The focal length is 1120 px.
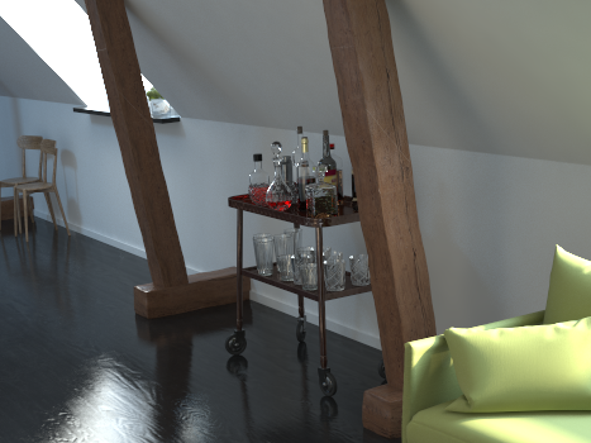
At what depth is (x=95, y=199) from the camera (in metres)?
7.91

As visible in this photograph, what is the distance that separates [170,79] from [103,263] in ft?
5.24

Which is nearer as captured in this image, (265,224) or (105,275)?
(265,224)

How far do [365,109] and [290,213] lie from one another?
0.97 meters

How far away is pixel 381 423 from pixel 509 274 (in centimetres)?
77

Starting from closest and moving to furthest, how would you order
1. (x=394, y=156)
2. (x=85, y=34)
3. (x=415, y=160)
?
(x=394, y=156)
(x=415, y=160)
(x=85, y=34)

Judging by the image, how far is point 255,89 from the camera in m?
5.41

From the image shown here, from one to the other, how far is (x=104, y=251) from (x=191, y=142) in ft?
4.79

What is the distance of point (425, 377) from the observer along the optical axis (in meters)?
3.22

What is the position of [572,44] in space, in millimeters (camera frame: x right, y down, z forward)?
(806, -511, 3438)

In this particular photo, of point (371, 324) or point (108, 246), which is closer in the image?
point (371, 324)

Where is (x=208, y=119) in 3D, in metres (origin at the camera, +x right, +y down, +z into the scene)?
(-0.49, -0.56, 6.26)

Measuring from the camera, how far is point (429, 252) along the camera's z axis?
475cm

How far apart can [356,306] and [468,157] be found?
110 cm

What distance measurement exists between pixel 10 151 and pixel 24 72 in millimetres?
1396

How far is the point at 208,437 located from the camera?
4.16 meters

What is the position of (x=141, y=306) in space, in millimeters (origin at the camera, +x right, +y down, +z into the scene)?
(-814, 449, 5868)

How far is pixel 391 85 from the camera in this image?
3.86m

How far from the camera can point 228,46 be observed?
17.0 feet

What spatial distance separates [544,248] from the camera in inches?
164

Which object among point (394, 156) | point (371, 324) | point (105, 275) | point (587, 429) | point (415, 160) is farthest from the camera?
point (105, 275)

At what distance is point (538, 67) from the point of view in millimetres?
3657

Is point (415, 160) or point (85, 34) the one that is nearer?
point (415, 160)
